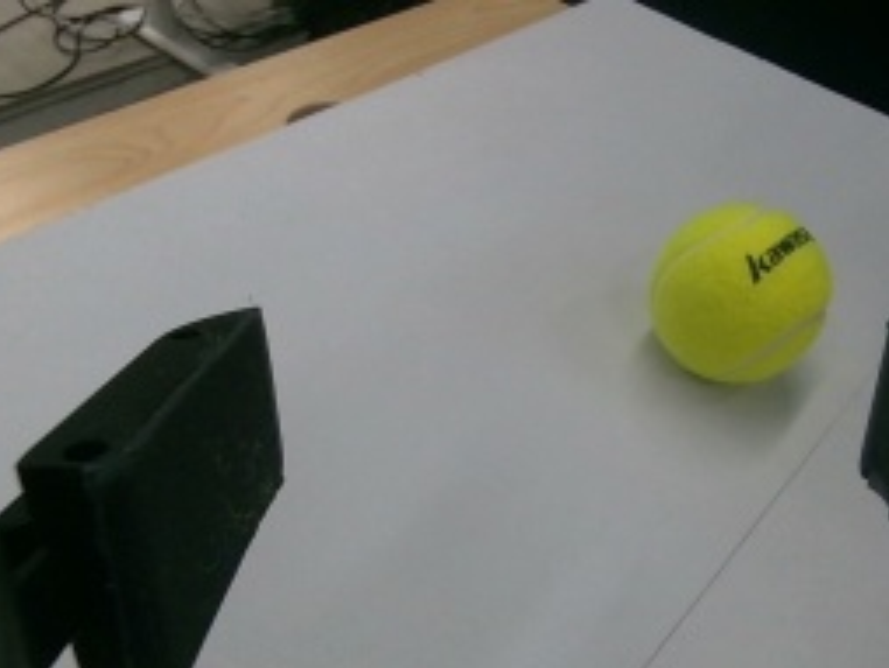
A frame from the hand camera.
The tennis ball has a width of 6.2 centimetres.
